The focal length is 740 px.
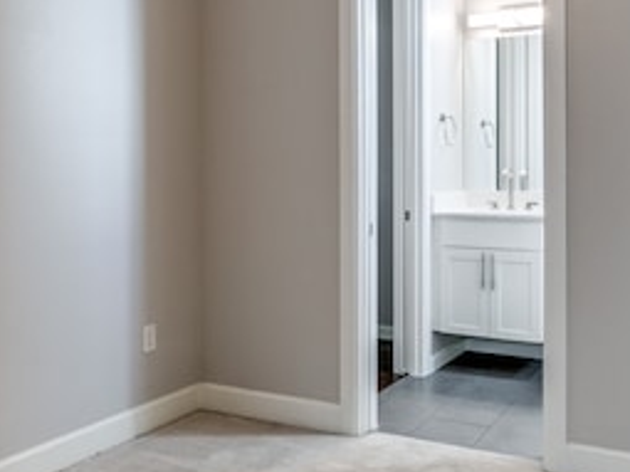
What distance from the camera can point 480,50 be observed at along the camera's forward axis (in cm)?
446

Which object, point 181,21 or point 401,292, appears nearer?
point 181,21

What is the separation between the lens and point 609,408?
260cm

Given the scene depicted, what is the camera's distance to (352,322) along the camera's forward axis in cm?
318

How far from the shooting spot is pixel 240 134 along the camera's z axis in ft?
11.1

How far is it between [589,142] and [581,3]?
0.50m

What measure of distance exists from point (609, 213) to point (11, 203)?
211 centimetres

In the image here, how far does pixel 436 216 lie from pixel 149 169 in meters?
1.68

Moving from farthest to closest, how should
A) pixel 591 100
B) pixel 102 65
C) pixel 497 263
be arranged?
pixel 497 263 → pixel 102 65 → pixel 591 100

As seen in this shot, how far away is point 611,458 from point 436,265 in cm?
180

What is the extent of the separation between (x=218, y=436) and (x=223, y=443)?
0.30ft

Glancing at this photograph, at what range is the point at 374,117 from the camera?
10.4 feet

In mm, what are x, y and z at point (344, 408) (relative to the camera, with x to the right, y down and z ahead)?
(139, 718, 3224)

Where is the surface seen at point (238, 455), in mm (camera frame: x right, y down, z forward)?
(-285, 844, 3031)

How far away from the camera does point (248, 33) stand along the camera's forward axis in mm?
3324

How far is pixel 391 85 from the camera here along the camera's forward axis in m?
4.16

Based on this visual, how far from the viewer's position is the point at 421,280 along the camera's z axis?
4.03m

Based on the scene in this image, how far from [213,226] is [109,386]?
832 mm

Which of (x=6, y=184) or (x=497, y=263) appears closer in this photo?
(x=6, y=184)

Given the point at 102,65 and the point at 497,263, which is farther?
the point at 497,263

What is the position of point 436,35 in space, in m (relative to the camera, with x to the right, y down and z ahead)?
(0.70, -1.16, 4.10)

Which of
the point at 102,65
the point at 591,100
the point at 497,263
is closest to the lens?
the point at 591,100

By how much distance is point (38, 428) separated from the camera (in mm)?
2880
